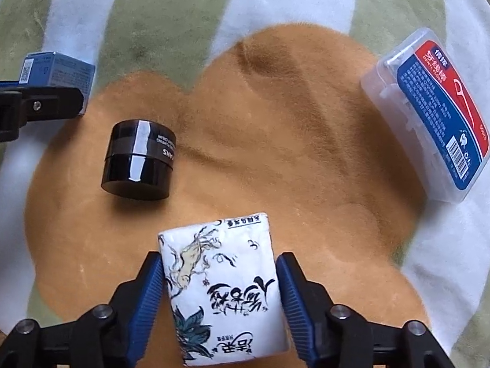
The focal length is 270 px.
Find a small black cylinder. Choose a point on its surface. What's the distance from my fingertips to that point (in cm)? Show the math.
Where the fingertips would meet: pixel (219, 262), depth ≈ 12.9 cm
Small black cylinder: pixel (141, 147), depth ≈ 11.3 cm
Forward = object depth - fingertip depth = 11.3 - 12.9 = -1.6 cm
Right of the fingertips ≈ -3.4 cm
Down from the fingertips ≈ -5.4 cm
Total distance = √(forward² + right² + down²) = √((-1.6)² + (-3.4)² + (-5.4)²) = 6.6 cm
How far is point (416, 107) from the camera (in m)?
0.083
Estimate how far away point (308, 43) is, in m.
0.110
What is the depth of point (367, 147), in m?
0.112
